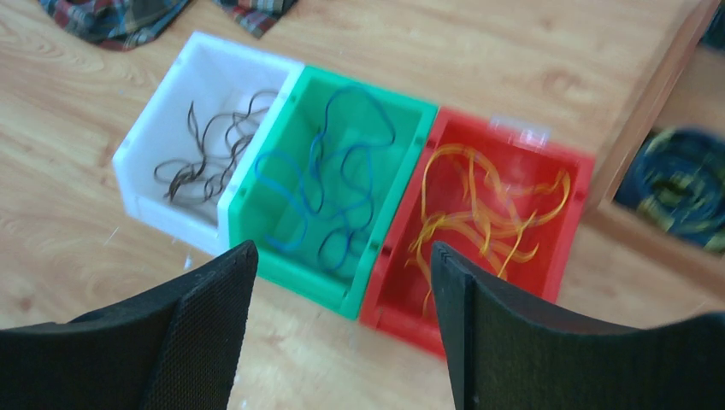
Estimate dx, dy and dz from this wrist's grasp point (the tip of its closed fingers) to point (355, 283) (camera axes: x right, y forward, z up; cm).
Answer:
(0.3, 12.3, -4.0)

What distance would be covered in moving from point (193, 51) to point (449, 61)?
25.7cm

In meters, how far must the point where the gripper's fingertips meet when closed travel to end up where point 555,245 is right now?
0.174

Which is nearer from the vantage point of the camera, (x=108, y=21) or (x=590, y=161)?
(x=590, y=161)

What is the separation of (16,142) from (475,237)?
0.524 metres

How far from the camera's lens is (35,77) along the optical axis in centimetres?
45.5

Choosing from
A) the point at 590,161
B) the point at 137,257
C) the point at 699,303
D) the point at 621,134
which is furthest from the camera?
the point at 137,257

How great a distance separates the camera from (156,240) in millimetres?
372

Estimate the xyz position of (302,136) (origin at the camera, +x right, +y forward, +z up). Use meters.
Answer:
(-0.051, 0.333, 0.060)

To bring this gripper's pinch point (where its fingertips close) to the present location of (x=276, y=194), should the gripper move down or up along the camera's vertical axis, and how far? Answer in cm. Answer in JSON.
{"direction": "up", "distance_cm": 2.7}

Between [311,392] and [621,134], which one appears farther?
[621,134]

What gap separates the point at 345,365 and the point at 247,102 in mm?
287

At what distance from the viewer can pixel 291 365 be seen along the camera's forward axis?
0.321m

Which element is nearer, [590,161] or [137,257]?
[590,161]

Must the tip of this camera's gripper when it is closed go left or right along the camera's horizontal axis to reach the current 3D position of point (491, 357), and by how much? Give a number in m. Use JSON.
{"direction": "right", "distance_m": 0.036}

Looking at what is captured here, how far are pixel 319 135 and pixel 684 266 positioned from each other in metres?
0.324

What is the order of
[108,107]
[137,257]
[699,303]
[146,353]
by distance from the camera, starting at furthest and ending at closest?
1. [108,107]
2. [137,257]
3. [699,303]
4. [146,353]

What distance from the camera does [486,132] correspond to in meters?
0.279

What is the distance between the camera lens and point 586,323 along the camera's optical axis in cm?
6.9

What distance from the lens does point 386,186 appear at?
0.354 m

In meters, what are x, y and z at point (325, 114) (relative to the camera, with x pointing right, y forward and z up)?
(-0.031, 0.342, 0.083)

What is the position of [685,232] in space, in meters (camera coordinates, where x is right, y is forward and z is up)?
(0.239, 0.266, -0.022)

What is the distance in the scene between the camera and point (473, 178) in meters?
0.317

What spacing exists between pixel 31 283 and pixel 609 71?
2.060 ft

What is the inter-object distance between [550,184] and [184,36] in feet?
1.450

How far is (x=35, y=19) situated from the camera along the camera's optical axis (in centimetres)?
48.5

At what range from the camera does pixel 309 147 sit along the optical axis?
0.355 meters
